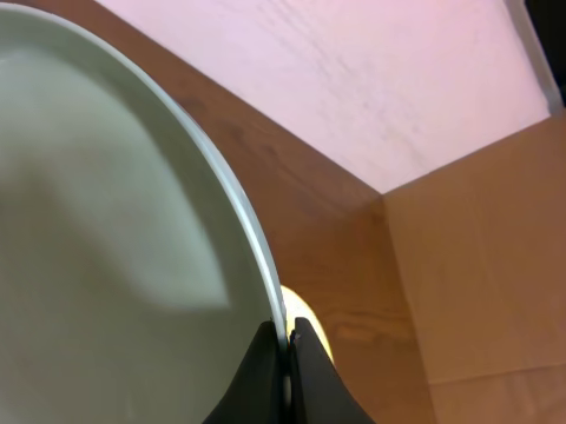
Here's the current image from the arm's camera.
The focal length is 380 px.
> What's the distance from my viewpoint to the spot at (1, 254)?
Maybe 0.139 meters.
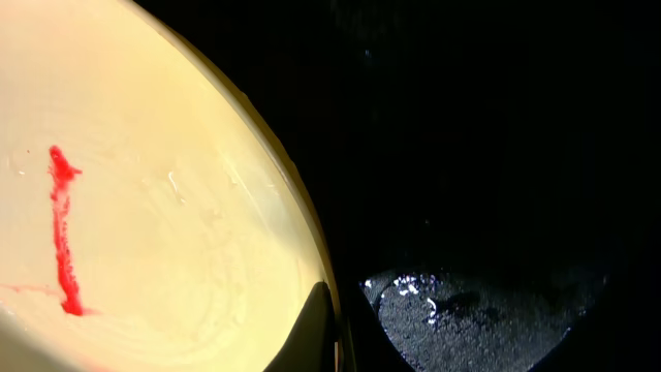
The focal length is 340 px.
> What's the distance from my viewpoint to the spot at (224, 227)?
Maybe 0.112 meters.
